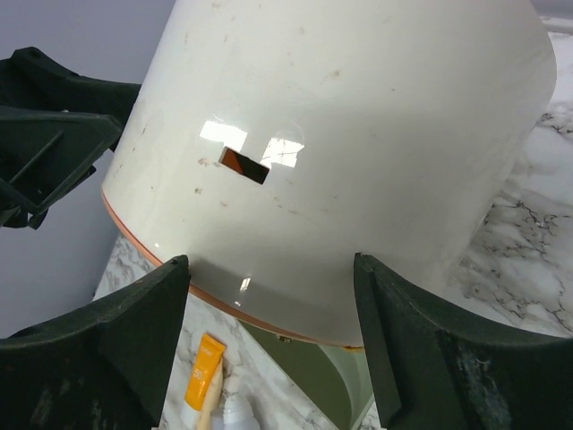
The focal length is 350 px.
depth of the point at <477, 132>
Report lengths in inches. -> 5.9 in
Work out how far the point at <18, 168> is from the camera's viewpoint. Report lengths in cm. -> 22.2 cm
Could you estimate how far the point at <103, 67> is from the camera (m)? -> 0.602 m
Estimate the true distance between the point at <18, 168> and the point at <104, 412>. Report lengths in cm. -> 21.1 cm
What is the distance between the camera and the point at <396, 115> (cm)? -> 13.6 cm
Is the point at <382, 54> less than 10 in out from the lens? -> yes
